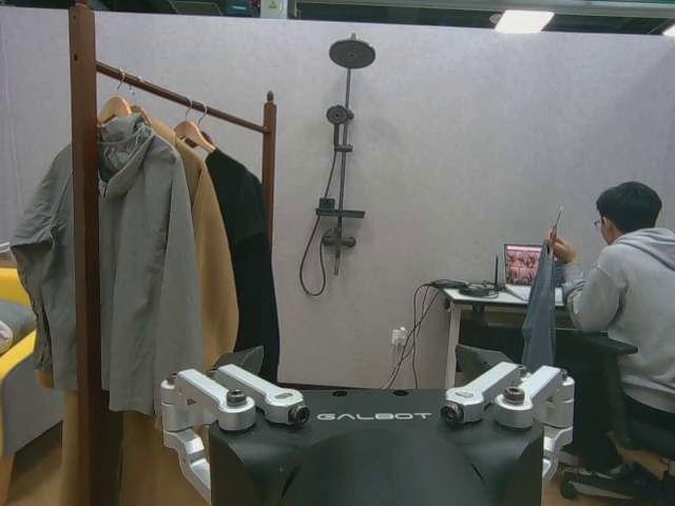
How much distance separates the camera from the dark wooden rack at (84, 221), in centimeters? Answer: 83.0 centimeters
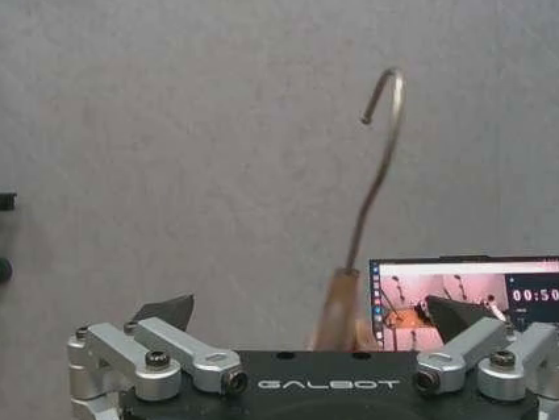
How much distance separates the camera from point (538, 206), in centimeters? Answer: 98.5 centimeters
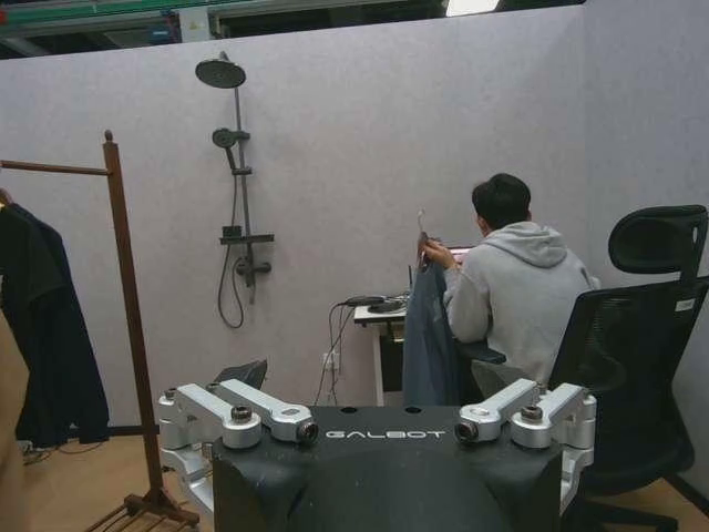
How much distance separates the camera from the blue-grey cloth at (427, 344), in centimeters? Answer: 134.5 centimeters
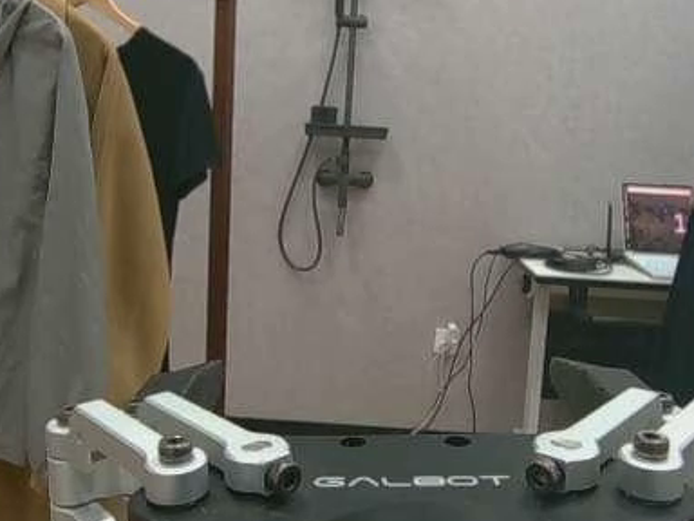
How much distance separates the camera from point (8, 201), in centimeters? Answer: 91.9 centimeters
